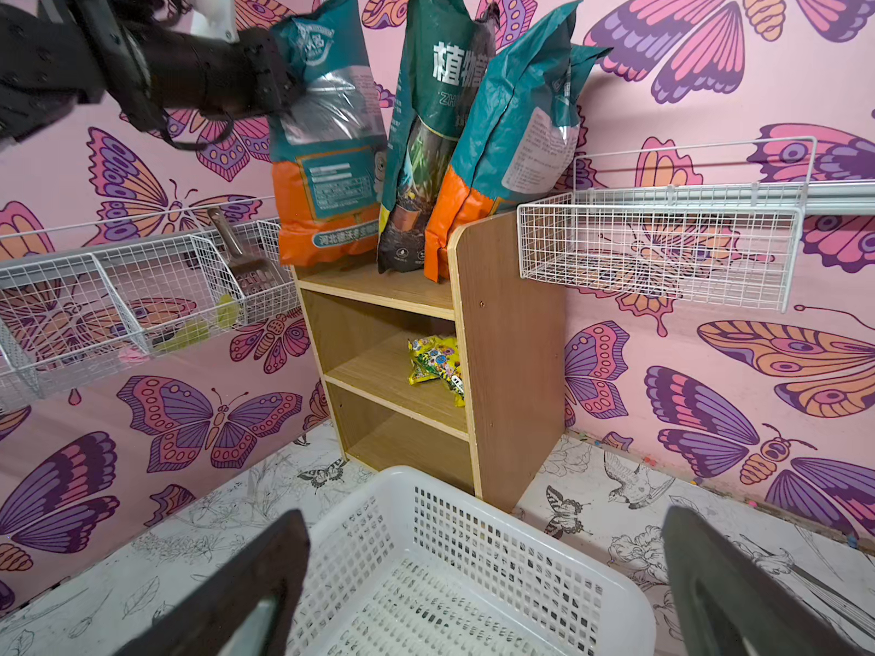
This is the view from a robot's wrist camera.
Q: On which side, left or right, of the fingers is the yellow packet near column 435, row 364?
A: Left
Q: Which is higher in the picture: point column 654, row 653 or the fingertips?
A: The fingertips
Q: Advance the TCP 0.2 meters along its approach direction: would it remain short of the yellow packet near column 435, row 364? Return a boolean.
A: True
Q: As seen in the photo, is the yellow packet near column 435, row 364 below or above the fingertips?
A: Above
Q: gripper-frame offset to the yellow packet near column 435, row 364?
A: Left 0.078 meters, down 0.198 meters and forward 0.382 meters
